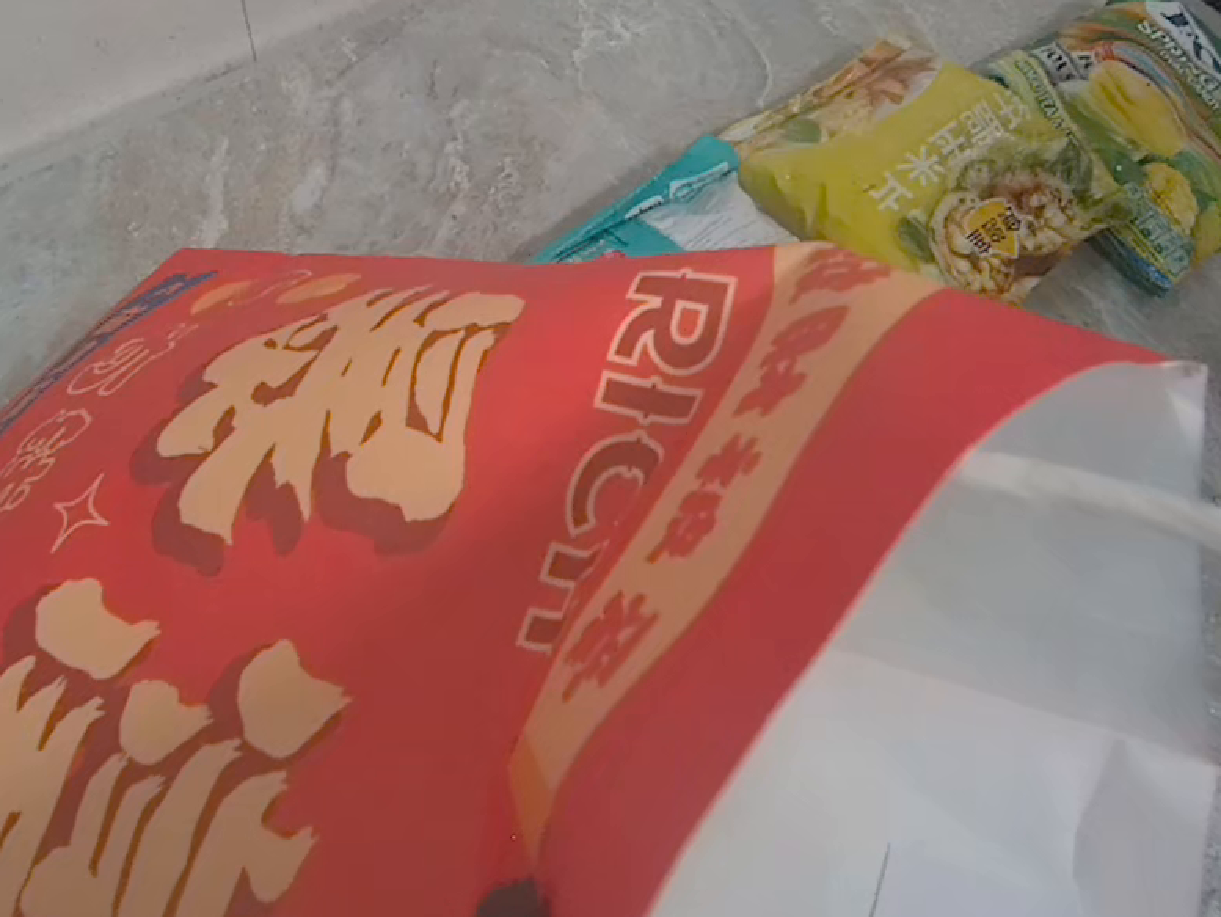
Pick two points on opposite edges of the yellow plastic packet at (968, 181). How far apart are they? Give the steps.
True size ~ 15.2 cm
Endpoints: (768, 111), (1099, 227)
Size in pixels = sqrt((1099 - 768)**2 + (227 - 111)**2) = 351 px
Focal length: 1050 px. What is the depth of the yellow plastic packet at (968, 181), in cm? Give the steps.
Distance = focal length * true size / size in pixels = 1050 * 15.2 / 351 = 45.5 cm
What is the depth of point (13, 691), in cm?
16.5
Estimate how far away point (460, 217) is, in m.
0.458
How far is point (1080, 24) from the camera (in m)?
0.546
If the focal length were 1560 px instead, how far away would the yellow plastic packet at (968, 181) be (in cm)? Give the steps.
Distance = focal length * true size / size in pixels = 1560 * 15.2 / 351 = 67.6 cm
